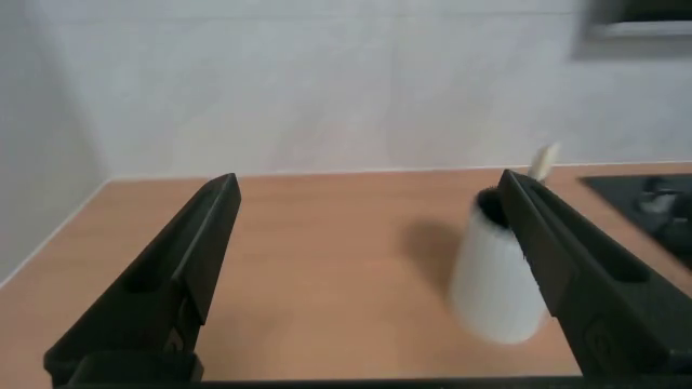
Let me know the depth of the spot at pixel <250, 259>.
692 millimetres
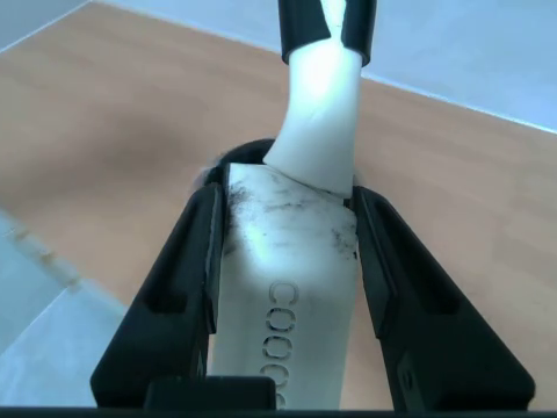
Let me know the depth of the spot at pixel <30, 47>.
957 millimetres
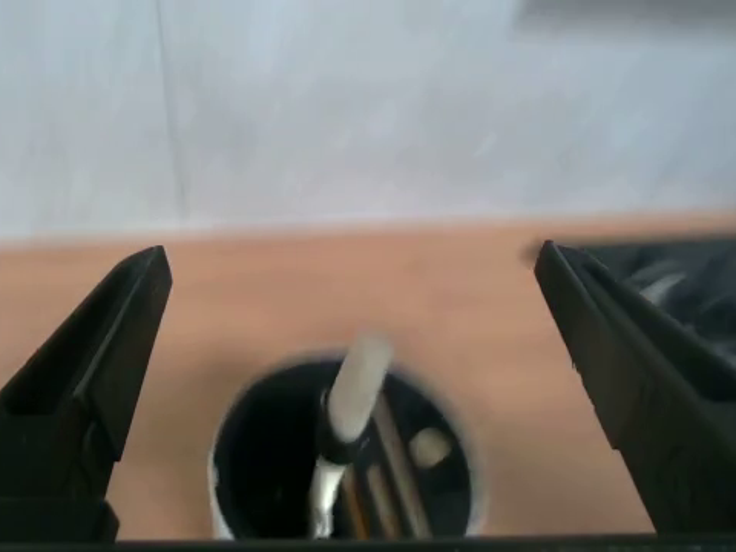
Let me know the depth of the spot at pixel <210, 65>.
591 millimetres
